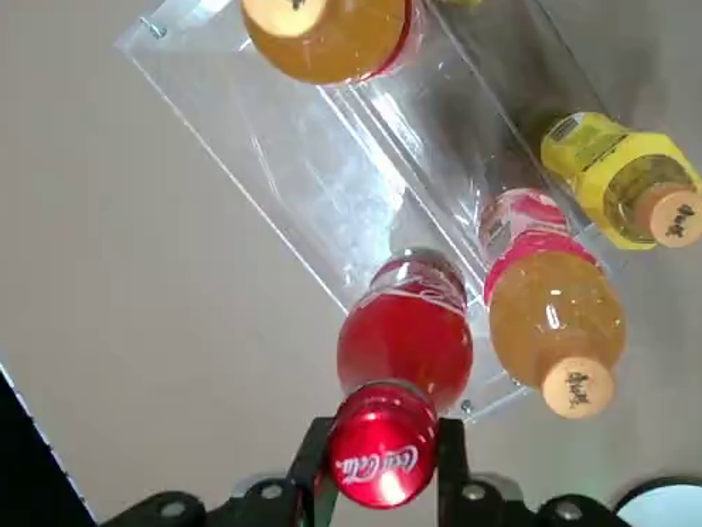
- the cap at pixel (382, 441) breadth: 0.026m
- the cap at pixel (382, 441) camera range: 0.133m
